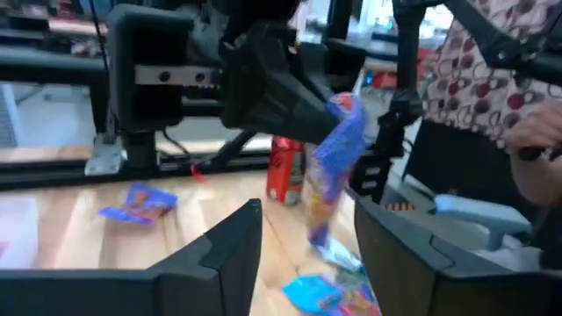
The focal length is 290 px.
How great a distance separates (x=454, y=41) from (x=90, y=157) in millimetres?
2420

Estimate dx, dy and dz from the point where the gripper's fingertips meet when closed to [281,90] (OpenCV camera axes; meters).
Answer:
(-0.011, -0.059, 0.052)

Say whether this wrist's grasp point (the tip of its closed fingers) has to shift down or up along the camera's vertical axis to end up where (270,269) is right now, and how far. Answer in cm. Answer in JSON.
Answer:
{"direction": "down", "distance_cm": 11.6}

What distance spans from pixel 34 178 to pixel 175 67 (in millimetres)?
439

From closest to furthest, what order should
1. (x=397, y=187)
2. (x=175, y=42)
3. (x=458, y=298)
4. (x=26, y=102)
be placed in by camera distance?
(x=458, y=298) < (x=175, y=42) < (x=397, y=187) < (x=26, y=102)

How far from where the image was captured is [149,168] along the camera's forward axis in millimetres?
507

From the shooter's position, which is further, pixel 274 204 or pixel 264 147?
pixel 264 147

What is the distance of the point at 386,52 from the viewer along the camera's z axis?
199.4cm

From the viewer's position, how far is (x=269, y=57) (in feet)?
0.536

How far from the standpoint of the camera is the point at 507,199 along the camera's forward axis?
1.705m

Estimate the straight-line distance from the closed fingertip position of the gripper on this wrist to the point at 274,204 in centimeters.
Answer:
38.2

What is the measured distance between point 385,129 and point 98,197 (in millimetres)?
643

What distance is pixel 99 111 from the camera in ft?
2.350

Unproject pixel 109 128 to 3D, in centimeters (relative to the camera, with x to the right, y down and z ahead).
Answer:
(-35.5, -6.5, 57.5)

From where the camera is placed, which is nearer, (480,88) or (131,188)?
(131,188)

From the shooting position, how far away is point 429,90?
7.586 feet

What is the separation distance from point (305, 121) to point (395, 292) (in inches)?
4.01

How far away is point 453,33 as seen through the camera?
6.885 feet

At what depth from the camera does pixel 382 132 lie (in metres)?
0.749

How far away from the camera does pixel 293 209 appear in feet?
1.583

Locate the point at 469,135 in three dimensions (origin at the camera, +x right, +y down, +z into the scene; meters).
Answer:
(1.294, -0.175, 1.964)

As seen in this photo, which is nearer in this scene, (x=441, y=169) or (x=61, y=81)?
(x=61, y=81)

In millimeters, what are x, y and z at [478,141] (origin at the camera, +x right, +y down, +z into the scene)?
(1311, -128, 1899)

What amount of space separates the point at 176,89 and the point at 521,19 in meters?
2.138

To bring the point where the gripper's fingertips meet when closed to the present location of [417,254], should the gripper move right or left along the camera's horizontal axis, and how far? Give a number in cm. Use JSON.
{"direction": "right", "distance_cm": 2.1}

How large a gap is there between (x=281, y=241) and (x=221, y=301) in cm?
35.3

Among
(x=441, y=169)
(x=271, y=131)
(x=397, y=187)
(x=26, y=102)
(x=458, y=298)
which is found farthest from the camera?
(x=26, y=102)
